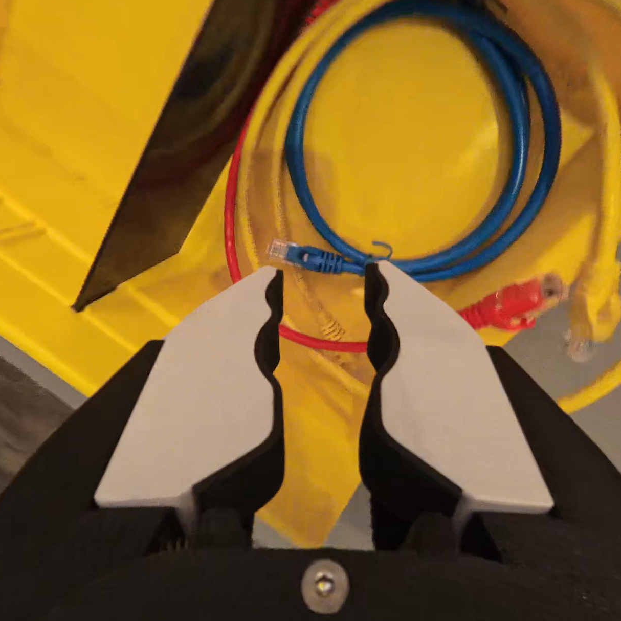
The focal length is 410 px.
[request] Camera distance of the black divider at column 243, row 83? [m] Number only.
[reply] 0.165
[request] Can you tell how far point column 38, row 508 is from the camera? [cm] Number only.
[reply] 6.4
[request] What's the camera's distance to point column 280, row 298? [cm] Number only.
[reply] 12.0
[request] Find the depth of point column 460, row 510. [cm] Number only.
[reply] 6.3
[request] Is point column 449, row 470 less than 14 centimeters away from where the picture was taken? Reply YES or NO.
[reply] YES
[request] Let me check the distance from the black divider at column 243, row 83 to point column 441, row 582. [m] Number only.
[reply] 0.175
